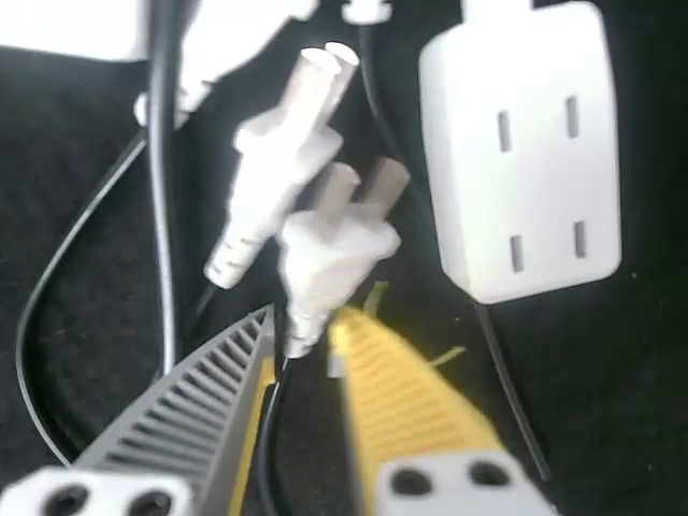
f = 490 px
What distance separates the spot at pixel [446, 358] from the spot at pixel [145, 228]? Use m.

0.075 metres

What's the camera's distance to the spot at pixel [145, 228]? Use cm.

The camera is 10.7 centimetres from the spot at pixel [145, 228].

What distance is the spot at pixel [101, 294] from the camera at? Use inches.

About 4.5 inches from the camera.

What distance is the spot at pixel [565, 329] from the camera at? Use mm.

Maybe 114 millimetres.

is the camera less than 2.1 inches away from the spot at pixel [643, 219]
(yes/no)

no

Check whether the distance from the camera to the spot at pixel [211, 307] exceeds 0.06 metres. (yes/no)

yes

